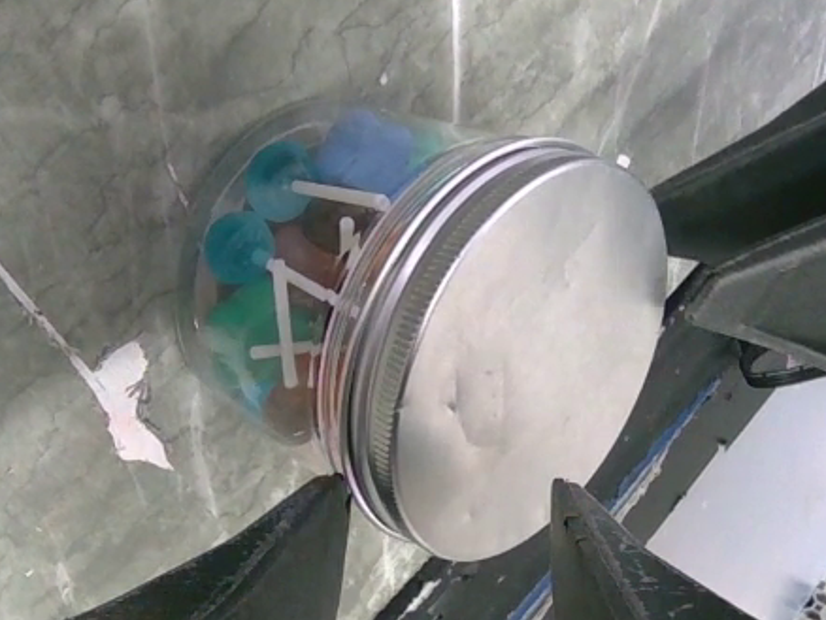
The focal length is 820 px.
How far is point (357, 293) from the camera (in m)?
0.133
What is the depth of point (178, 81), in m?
0.154
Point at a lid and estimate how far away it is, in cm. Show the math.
Location: (506, 340)
Opposite edges: (417, 542), (581, 151)
Apparent size = √((581 − 417)² + (542 − 151)²) = 424 px
Physical size ≈ 7.4 cm
Depth = focal length × physical size ÷ apparent size = 820 × 7.4 ÷ 424 = 14.3 cm
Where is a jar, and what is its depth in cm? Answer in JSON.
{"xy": [423, 257], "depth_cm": 12.8}
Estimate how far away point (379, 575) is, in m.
0.258
